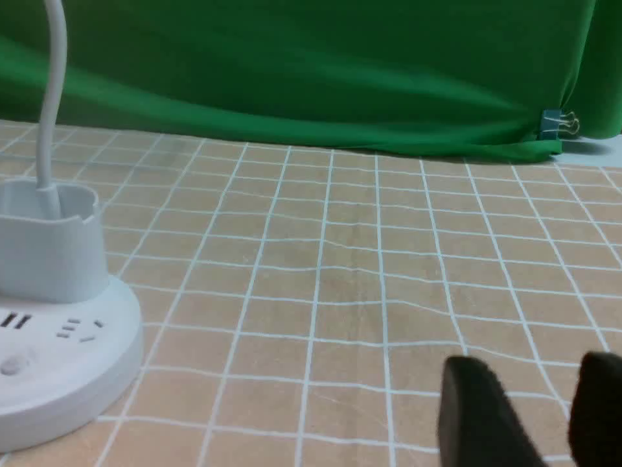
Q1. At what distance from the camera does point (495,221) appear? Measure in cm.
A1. 52 centimetres or so.

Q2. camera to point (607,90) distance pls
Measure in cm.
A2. The camera is 57 centimetres from point (607,90).

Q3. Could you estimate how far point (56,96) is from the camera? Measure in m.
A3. 0.31 metres from the camera.

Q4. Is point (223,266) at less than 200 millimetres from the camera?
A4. no

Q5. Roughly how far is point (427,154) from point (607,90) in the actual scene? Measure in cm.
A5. Just about 18 centimetres.

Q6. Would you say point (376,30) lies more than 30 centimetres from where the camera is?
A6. yes

